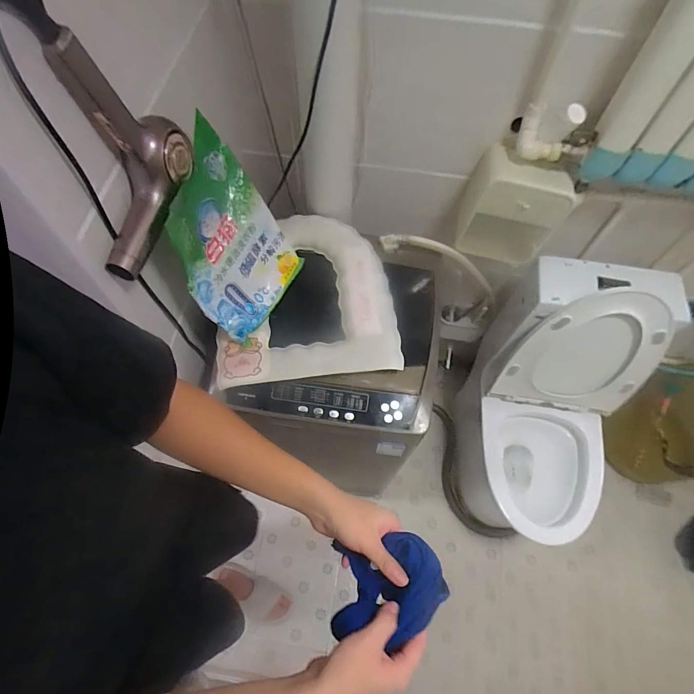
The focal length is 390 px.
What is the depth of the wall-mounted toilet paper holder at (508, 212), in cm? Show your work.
Opposite edges: (513, 150), (467, 255)
Physical size ≈ 26.4 cm
Size in pixels = √((513 − 467)² + (255 − 150)²) = 115 px
Distance = focal length × physical size ÷ size in pixels = 390 × 26.4 ÷ 115 = 89.5 cm
